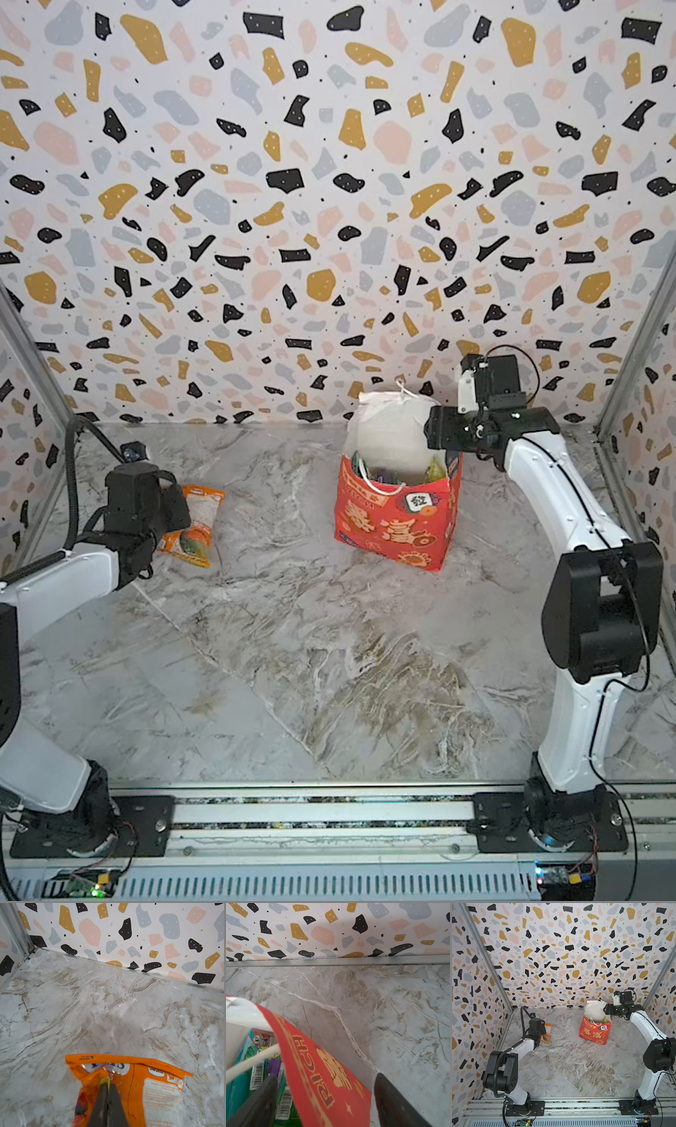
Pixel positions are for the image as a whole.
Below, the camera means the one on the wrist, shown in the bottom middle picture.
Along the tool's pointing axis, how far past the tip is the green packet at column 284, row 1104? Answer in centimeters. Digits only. 6.4
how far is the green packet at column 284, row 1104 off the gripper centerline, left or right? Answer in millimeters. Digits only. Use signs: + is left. +62
